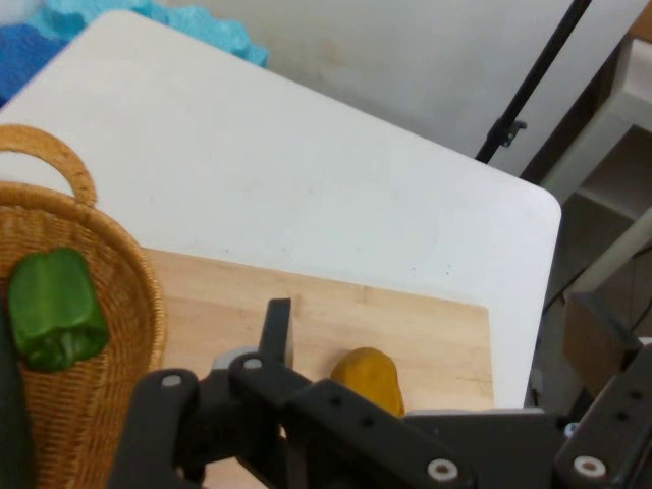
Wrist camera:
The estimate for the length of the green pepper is 0.090 m.
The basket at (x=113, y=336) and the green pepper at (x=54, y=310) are 0.068 m apart.
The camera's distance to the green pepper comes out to 0.449 m.
